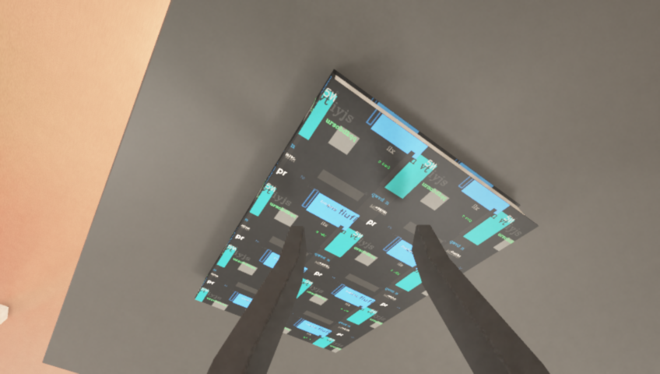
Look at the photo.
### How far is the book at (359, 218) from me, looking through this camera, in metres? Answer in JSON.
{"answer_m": 0.180}

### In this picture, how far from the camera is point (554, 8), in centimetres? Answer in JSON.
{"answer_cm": 12.7}

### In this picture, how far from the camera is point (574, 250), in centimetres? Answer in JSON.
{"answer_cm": 21.6}

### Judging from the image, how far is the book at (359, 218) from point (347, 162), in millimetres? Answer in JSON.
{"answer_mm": 46}

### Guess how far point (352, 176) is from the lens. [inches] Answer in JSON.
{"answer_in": 6.4}

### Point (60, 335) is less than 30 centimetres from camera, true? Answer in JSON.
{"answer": false}

